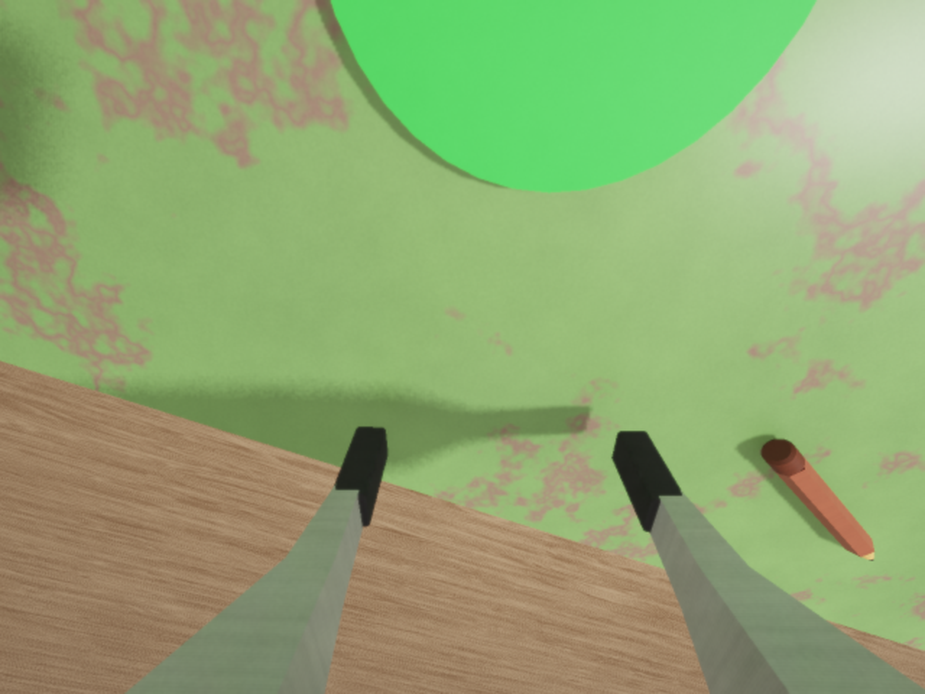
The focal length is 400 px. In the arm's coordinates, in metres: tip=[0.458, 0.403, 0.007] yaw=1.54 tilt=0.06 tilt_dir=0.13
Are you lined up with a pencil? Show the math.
Pencil: at (817, 496)
Going straight down, the gripper lands at: (497, 415)
Offset right in the picture ≈ 0.110 m
Offset up in the picture ≈ -0.028 m
Picture right, in the arm's axes = (cos(yaw), sin(yaw)) = (cos(1.54), sin(1.54)) = (0.031, 1.000)
Picture up, in the arm's axes = (-sin(yaw), cos(yaw)) = (-1.000, 0.031)
Move = offset right · picture right + offset up · picture up = 0.110 · (0.031, 1.000) + (-0.028) · (-1.000, 0.031) = (0.031, 0.109) m
Target = tip + move = (0.458, 0.403) + (0.031, 0.109) = (0.489, 0.512) m
Distance to move = √(0.031² + 0.109²) = 0.113 m
Lined up (within 0.02 m)? 0.113 ≥ 0.02, so no
